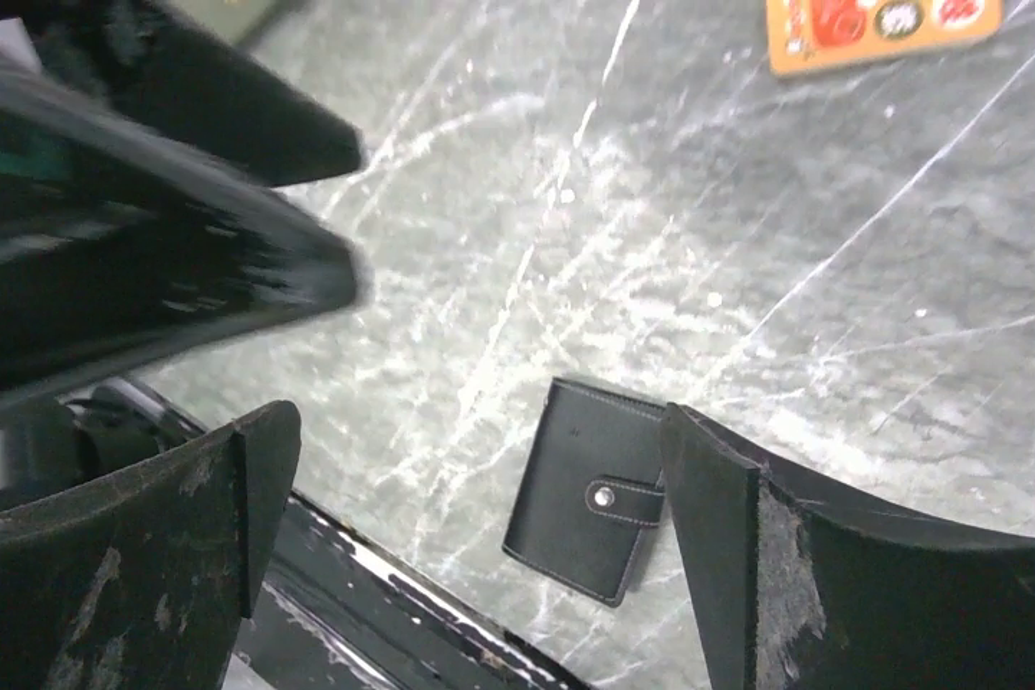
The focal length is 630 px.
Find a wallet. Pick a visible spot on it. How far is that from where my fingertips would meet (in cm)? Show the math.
Where the fingertips would meet: at (477, 420), depth ≈ 14.9 cm
Wallet: at (590, 499), depth ≈ 33.5 cm
Ahead = object depth − fingertip depth = 33.5 − 14.9 = 18.6 cm
Right of the fingertips ≈ 5.3 cm
Down from the fingertips ≈ 6.6 cm
Distance = √(ahead² + right² + down²) = √(18.6² + 5.3² + 6.6²) = 20.4 cm
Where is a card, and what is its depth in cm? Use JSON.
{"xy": [827, 32], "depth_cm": 33.5}
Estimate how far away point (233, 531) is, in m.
0.113
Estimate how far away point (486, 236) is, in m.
0.412
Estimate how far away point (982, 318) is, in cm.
29.5
